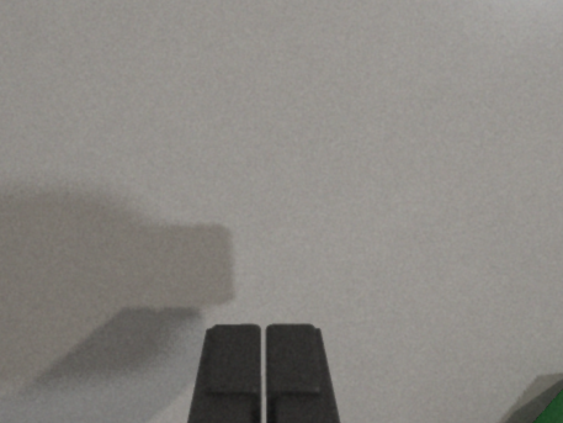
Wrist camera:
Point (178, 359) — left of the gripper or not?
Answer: Yes.
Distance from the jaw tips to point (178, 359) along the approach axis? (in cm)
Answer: 3.4
